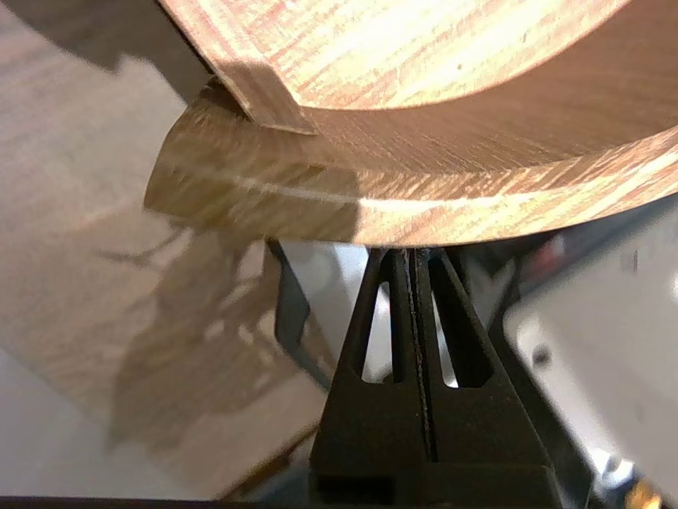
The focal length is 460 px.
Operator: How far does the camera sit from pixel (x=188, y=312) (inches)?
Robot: about 31.0 inches
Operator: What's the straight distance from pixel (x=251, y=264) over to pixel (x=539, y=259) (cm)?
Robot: about 55.7 centimeters
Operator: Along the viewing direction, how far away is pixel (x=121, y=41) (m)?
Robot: about 0.599 meters
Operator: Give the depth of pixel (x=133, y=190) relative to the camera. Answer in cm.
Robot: about 68.3 centimeters
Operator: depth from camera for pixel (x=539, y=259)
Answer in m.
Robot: about 0.287 meters
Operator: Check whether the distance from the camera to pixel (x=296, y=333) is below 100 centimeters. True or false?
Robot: true
